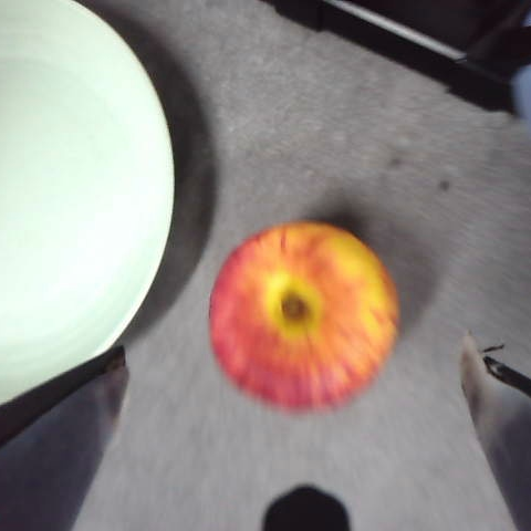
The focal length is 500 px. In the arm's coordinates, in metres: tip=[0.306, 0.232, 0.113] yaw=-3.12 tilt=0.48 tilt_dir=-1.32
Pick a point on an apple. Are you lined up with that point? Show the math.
Apple: pixel (303, 312)
Where the gripper would land: (311, 349)
Gap right in the picture ≈ -0.003 m
Gap up in the picture ≈ 0.013 m
Picture right, in the arm's axes = (cos(yaw), sin(yaw)) = (cos(-3.12), sin(-3.12)) = (-1.000, -0.022)
Picture up, in the arm's axes = (-sin(yaw), cos(yaw)) = (0.022, -1.000)
Move = gap right · picture right + gap up · picture up = -0.003 · (-1.000, -0.022) + 0.013 · (0.022, -1.000) = (0.003, -0.013) m
New position = tip + move = (0.306, 0.232) + (0.003, -0.013) = (0.309, 0.219) m
Length of the move = √(0.003² + (-0.013)²) = 0.013 m
Lined up (within 0.02 m)? 0.013 < 0.02, so yes
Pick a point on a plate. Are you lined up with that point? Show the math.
Plate: pixel (58, 174)
Where the gripper would land: (311, 349)
Gap right in the picture ≈ -0.130 m
Gap up in the picture ≈ 0.080 m
Picture right, in the arm's axes = (cos(yaw), sin(yaw)) = (cos(-3.12), sin(-3.12)) = (-1.000, -0.022)
Picture up, in the arm's axes = (-sin(yaw), cos(yaw)) = (0.022, -1.000)
Move = gap right · picture right + gap up · picture up = -0.130 · (-1.000, -0.022) + 0.080 · (0.022, -1.000) = (0.132, -0.077) m
New position = tip + move = (0.306, 0.232) + (0.132, -0.077) = (0.438, 0.155) m
Length of the move = √(0.132² + (-0.077)²) = 0.153 m
Lined up (within 0.02 m)? 0.153 ≥ 0.02, so no
